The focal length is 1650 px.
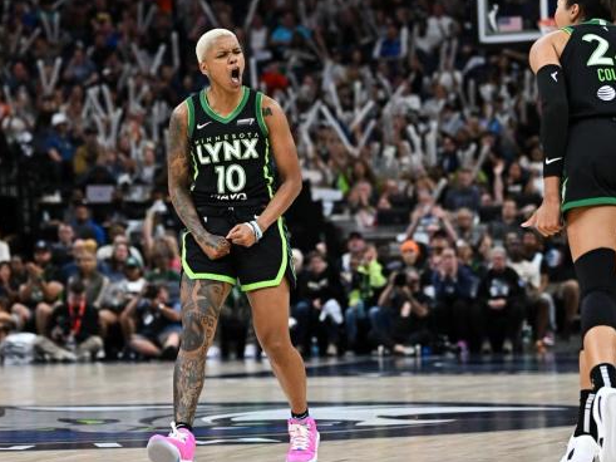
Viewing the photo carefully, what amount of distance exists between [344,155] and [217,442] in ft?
50.8

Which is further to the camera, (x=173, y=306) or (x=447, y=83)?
(x=447, y=83)

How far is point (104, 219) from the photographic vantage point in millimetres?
23749

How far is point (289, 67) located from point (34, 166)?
4.87 meters

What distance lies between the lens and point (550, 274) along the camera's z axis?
20.1m

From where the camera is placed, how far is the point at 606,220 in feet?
20.1

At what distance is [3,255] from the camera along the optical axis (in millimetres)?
22132

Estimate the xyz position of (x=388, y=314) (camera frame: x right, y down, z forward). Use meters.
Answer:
(0.96, 1.00, 19.84)

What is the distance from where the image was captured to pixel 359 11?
28182 millimetres

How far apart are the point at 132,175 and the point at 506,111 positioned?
18.2 feet

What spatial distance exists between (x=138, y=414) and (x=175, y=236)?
40.6ft

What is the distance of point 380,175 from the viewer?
2348cm

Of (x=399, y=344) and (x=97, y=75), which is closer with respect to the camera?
(x=399, y=344)

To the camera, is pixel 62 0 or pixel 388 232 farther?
pixel 62 0

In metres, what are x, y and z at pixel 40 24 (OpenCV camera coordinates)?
(-4.71, -3.64, 29.13)

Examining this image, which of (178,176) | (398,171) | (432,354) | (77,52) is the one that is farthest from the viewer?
(77,52)

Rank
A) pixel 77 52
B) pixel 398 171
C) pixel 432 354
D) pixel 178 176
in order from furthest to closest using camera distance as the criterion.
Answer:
1. pixel 77 52
2. pixel 398 171
3. pixel 432 354
4. pixel 178 176

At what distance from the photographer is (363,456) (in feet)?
23.8

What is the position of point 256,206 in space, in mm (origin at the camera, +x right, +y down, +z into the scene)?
(-224, -107, 7200)

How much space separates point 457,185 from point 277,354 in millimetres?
15034

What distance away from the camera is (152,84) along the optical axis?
87.5 feet

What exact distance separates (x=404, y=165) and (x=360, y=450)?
15.8 meters

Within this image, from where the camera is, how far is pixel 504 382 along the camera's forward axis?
43.2ft
